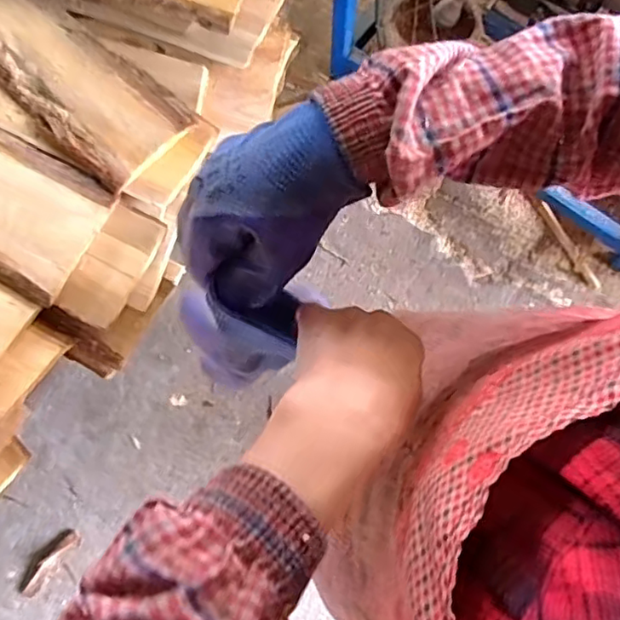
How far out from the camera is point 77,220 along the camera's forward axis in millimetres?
1019

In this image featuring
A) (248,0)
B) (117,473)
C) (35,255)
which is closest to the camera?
(35,255)

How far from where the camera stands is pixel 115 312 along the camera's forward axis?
1.018 m

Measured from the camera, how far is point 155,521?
25.5 centimetres

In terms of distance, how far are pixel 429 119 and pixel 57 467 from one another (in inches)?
51.57

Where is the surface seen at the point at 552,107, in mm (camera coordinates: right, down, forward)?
(124, -103, 302)

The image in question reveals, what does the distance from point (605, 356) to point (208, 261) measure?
0.207 meters

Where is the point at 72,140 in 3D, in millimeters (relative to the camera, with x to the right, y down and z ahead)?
(-403, -289, 1032)

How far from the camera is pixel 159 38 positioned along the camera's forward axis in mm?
1097

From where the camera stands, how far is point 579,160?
31.3 cm

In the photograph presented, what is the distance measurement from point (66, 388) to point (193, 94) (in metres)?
0.758

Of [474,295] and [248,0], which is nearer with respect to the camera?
[248,0]

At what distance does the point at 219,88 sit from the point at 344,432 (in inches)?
38.60

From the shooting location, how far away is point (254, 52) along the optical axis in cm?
109.8

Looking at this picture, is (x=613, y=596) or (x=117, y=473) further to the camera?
(x=117, y=473)

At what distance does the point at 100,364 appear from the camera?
104.2 centimetres

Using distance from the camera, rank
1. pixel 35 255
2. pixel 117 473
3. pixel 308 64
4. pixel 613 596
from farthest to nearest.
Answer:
pixel 308 64 > pixel 117 473 > pixel 35 255 > pixel 613 596

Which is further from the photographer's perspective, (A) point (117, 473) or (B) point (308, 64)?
(B) point (308, 64)

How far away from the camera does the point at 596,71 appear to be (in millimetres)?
307

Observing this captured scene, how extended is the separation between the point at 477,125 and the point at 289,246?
11.5 cm

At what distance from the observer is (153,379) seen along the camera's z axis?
4.527 feet

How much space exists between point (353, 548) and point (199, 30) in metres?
0.923

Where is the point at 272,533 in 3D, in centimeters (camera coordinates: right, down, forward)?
(-1.5, 9.0, 25.0)
